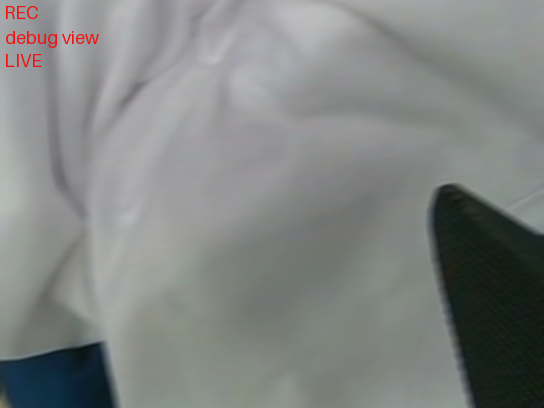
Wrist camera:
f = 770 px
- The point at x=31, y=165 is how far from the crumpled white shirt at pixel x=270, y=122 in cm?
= 5.9
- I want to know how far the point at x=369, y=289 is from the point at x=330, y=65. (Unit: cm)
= 5.5
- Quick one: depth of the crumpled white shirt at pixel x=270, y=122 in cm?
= 18.2
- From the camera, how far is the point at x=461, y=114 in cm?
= 17.3
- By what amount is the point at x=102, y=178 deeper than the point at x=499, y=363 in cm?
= 7.3
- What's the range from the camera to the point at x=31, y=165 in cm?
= 18.4
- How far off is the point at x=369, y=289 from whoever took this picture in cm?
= 18.9
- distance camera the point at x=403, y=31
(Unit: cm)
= 16.5
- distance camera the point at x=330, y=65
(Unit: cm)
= 17.4
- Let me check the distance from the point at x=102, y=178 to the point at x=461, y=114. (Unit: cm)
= 8.9
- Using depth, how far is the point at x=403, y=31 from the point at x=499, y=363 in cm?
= 7.6
